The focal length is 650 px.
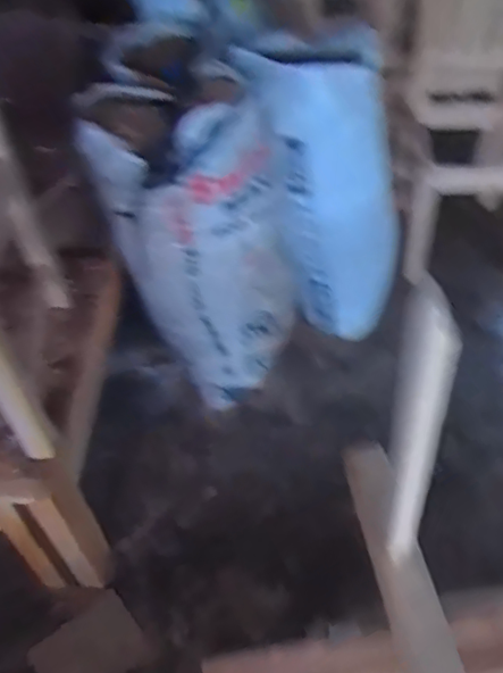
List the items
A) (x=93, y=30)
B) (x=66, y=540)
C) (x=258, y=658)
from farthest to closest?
(x=93, y=30), (x=66, y=540), (x=258, y=658)

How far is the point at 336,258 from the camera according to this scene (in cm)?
193.7

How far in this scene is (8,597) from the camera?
1617 mm

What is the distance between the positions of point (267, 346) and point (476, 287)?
70.2 cm

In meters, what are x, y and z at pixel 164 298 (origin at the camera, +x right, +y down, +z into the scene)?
(-0.220, -0.096, 1.677)

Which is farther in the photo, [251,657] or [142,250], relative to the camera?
[142,250]

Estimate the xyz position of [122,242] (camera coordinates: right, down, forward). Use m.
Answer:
(-0.296, -0.214, 1.531)

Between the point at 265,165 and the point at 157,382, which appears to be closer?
the point at 265,165

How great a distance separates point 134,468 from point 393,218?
1041mm

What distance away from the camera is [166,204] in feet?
4.849

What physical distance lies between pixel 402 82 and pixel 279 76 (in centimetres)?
76.7

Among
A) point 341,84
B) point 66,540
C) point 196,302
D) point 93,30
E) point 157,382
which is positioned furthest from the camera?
point 93,30

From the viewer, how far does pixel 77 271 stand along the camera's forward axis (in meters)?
1.605

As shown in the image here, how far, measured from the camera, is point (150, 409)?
6.075ft

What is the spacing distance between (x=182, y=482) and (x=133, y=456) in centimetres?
15.5

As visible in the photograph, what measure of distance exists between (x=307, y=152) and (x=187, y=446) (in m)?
0.846

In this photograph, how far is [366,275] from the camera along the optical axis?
199.4cm

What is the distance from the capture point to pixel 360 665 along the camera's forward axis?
2.116 ft

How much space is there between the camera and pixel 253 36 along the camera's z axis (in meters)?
1.853

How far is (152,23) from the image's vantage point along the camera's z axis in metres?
2.089

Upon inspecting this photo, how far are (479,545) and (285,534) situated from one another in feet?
1.771

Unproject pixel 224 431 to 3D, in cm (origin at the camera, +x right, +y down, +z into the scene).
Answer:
(-7.6, 26.8, 183.2)

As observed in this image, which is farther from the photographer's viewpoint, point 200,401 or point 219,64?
point 200,401
